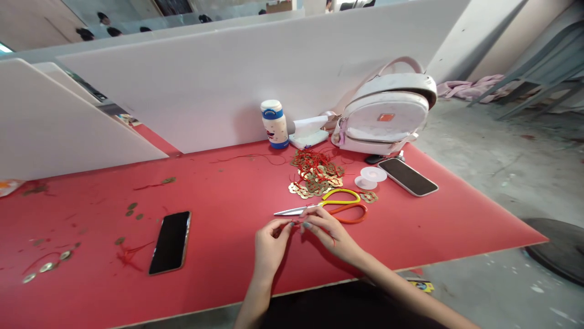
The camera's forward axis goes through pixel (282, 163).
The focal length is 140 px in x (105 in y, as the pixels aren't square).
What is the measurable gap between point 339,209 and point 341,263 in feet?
0.459

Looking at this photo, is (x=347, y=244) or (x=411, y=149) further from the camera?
(x=411, y=149)

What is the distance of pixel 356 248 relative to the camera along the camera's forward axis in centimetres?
25.9

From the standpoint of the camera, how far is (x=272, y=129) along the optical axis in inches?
18.28

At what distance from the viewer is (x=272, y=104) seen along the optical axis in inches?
16.11

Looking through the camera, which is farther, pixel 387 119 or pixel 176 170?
pixel 176 170

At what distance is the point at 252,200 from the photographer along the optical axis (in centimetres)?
43.6

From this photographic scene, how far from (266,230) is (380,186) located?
352mm

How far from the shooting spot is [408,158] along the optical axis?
47.8cm

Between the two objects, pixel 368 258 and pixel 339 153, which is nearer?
pixel 368 258

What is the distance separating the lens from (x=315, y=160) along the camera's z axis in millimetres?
476

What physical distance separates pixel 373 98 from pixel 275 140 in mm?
309

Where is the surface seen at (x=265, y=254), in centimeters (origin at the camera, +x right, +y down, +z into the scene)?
(-3.1, 21.7, 26.0)

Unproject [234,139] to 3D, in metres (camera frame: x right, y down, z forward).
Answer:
(-0.202, -0.138, 0.606)

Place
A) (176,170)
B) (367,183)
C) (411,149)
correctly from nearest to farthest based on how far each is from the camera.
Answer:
(367,183), (411,149), (176,170)

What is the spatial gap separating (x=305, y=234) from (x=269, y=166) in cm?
28.8

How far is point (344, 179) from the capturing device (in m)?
0.442

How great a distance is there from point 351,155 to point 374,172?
0.136m

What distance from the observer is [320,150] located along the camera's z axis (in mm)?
540

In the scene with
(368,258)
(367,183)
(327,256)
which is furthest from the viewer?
(367,183)

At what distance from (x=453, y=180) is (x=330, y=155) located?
1.169 ft

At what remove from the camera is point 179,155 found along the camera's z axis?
2.015 ft

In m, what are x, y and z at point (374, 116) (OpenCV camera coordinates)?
(0.232, -0.160, 0.364)
